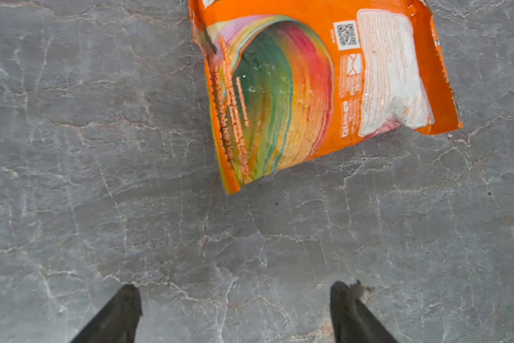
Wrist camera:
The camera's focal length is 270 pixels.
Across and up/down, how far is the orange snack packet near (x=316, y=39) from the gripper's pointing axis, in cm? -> Right: 3.7 cm, up: 7.4 cm.
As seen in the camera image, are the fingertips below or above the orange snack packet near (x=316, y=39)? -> Below.
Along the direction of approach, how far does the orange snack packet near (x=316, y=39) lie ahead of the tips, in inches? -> 2.4 in.
